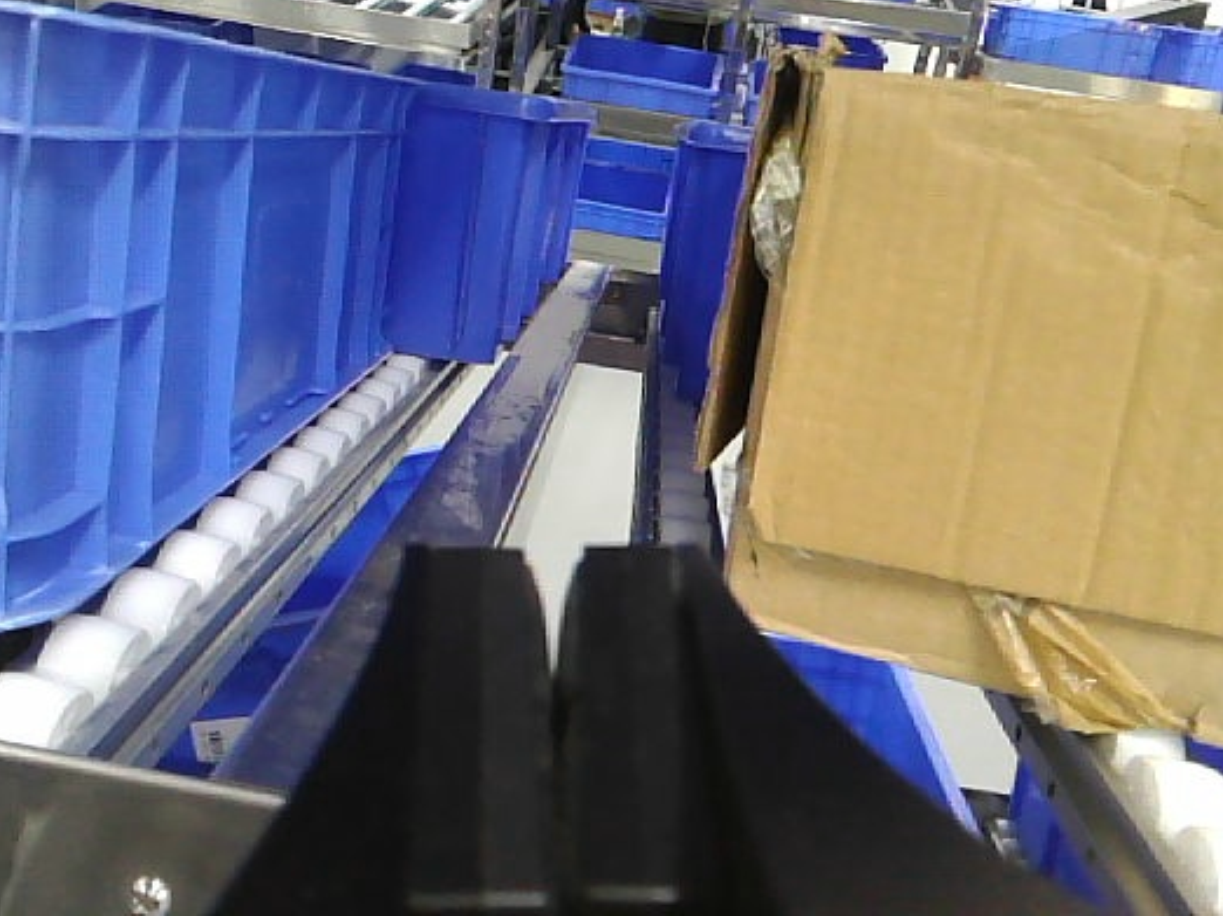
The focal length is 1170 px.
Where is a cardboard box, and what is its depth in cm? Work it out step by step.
Pixel: (1017, 413)
Edge pixels: (989, 684), (1067, 96)
Span in the image = √((1067 - 989)² + (684 - 96)²) = 593 px
Physical span ≈ 18.8 cm
Distance from the camera = focal length · physical span / span in the image = 1170 · 18.8 / 593 = 37.1 cm
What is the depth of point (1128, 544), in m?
0.364
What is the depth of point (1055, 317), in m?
0.362
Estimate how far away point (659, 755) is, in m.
0.084
